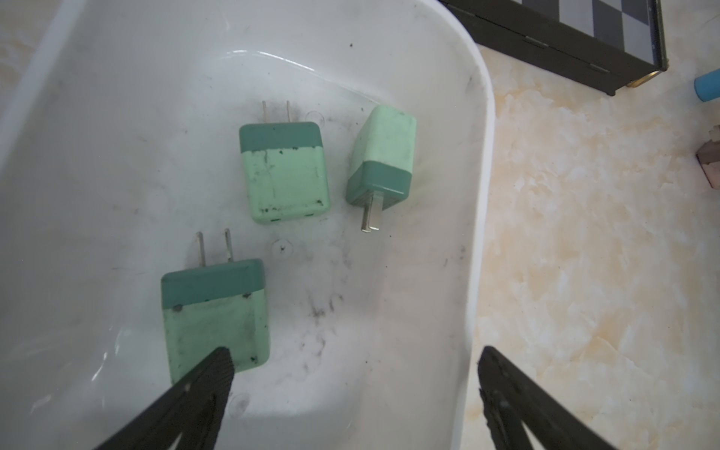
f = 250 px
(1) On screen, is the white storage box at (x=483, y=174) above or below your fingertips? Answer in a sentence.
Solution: The white storage box at (x=483, y=174) appears above the fingertips in the camera image.
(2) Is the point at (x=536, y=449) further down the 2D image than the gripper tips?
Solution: Yes.
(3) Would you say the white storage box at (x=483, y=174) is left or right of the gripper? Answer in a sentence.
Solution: To reach the white storage box at (x=483, y=174), the hand has to go right.
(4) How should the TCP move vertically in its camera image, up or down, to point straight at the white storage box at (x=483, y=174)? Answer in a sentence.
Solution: In the camera picture, the jaws need to travel toward the white storage box at (x=483, y=174) by going up.
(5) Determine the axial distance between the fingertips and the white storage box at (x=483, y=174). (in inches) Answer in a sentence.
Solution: Looking down the gripper's axis, the fingertips are behind the white storage box at (x=483, y=174) by 1.8 inches.
